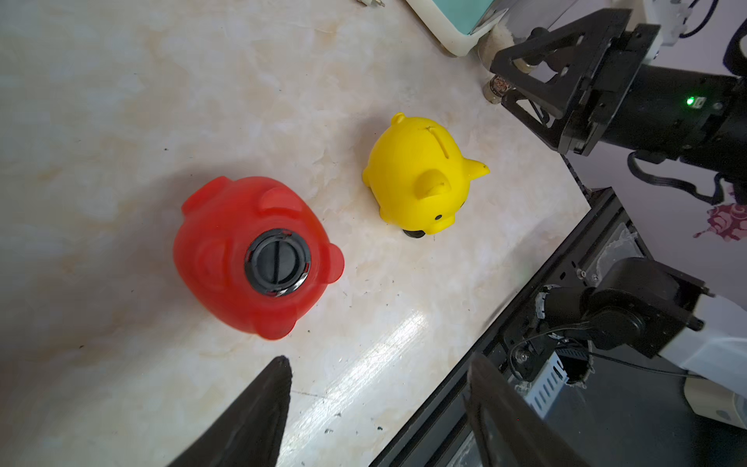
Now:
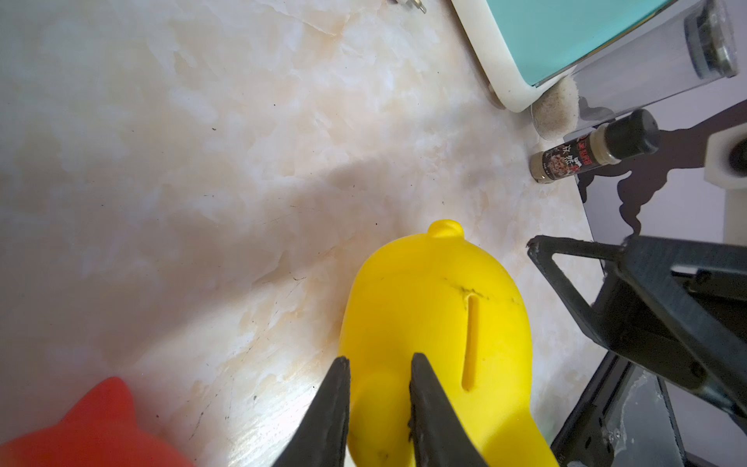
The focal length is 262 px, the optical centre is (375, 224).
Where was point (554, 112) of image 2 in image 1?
[493, 50]
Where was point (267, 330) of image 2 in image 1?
[323, 187]
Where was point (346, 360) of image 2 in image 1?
on the gripper
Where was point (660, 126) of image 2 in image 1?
hidden
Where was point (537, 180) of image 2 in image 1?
[491, 101]
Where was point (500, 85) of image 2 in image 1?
[445, 39]
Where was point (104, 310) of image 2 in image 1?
[250, 173]
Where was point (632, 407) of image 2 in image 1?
[610, 262]
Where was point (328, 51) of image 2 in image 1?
[330, 41]
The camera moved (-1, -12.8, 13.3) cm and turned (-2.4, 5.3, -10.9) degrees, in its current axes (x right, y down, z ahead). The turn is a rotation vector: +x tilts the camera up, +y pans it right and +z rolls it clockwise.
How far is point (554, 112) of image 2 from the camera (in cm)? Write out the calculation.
In image 1: (493, 50)
Lens distortion: small, but non-square pixels can throw off triangulation
Estimated depth ~ 32.2 cm
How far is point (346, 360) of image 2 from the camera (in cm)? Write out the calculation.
In image 1: it moves with the camera, so can't triangulate
Estimated depth ~ 9.0 cm
